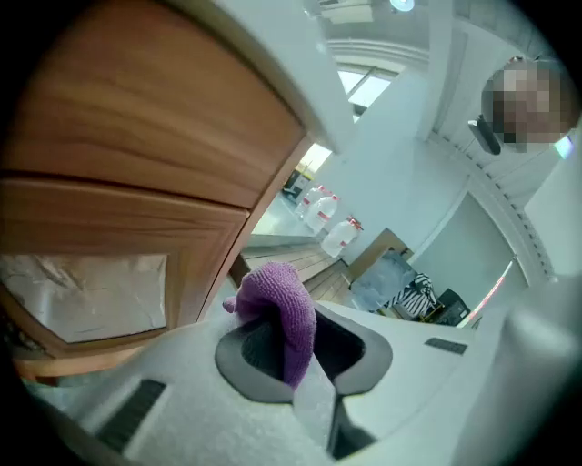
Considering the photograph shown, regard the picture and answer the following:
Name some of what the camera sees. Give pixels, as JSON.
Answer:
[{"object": "fuzzy purple cloth", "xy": [298, 318]}]

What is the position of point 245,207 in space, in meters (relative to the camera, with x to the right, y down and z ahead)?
(-0.038, -0.020, 0.102)

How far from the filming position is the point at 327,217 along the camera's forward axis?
1.83 m

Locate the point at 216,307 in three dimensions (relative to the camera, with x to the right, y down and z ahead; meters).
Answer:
(-0.407, 0.382, 0.617)

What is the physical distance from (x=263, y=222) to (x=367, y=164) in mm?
2249

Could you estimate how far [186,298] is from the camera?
0.420 feet

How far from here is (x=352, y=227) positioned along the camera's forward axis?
1.68 metres

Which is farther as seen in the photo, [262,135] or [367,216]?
[367,216]

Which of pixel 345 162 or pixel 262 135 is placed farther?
pixel 345 162

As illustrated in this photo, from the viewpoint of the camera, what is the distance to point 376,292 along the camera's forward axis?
1.69 m

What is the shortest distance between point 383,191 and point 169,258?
2.65 meters

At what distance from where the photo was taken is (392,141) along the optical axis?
189.7 cm

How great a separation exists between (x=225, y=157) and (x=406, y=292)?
2485 mm

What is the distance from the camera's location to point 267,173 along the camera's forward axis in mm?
91

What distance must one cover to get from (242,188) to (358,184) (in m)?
2.62

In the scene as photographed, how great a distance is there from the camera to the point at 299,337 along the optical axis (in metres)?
0.07

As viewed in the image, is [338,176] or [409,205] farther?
[338,176]

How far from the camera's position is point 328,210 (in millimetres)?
1790
